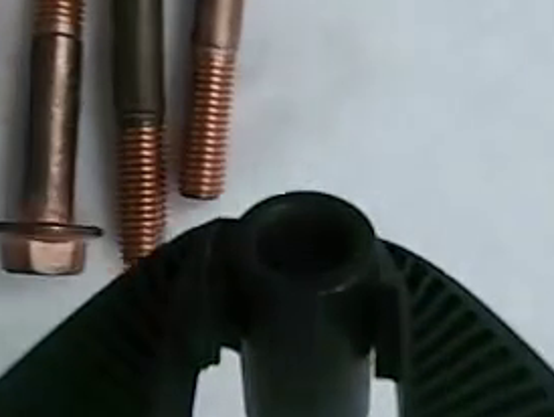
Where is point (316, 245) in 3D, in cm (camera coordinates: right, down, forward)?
(0.5, 0.5, 12.7)

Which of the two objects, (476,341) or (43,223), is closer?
(476,341)

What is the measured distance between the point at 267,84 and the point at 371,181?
29 millimetres

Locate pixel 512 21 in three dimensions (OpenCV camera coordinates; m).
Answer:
(0.049, -0.039, 0.186)

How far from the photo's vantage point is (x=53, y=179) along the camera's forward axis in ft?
0.58

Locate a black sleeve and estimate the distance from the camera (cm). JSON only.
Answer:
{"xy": [304, 355], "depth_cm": 12.5}

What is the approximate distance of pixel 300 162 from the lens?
18.7 cm

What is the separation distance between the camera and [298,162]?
0.19 meters

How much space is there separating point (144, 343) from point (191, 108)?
7.8 centimetres

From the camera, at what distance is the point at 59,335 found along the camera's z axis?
0.367ft

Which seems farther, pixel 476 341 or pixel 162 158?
pixel 162 158

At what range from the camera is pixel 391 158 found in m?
0.19

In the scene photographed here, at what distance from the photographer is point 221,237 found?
0.13 metres

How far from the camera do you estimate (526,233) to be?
187 millimetres

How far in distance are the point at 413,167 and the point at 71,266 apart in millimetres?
70

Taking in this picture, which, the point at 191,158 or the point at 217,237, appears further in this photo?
the point at 191,158

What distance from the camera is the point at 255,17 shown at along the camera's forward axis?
18.6 cm

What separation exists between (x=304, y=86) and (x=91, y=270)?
57 mm
